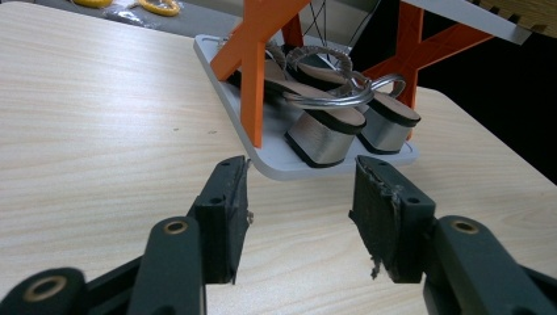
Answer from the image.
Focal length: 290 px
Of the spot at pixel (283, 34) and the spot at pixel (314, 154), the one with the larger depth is the spot at pixel (283, 34).
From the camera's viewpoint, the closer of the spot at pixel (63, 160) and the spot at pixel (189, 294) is the spot at pixel (189, 294).
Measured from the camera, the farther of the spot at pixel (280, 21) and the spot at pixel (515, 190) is the spot at pixel (515, 190).
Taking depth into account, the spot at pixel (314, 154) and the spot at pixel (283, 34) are 0.269 metres apart.
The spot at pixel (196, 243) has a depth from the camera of 0.063 metres.
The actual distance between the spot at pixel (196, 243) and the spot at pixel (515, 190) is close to 0.526 metres.
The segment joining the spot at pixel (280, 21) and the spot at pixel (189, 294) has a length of 0.215 metres.
